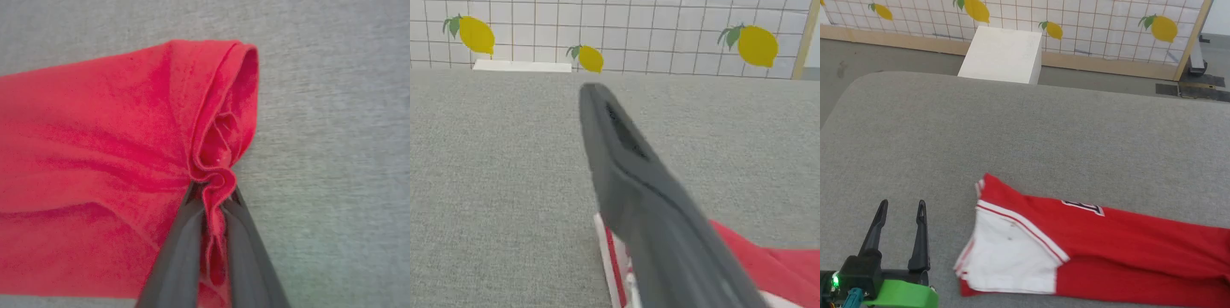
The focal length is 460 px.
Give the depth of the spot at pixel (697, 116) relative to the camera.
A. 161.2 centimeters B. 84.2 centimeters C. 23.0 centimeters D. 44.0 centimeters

D. 44.0 centimeters

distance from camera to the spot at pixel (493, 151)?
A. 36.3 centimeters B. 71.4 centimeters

A. 36.3 centimeters

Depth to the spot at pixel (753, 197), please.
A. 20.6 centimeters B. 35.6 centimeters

B. 35.6 centimeters

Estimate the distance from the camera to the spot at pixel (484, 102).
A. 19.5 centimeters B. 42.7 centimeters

B. 42.7 centimeters

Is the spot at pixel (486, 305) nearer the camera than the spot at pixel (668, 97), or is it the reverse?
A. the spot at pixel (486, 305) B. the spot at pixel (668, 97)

A. the spot at pixel (486, 305)

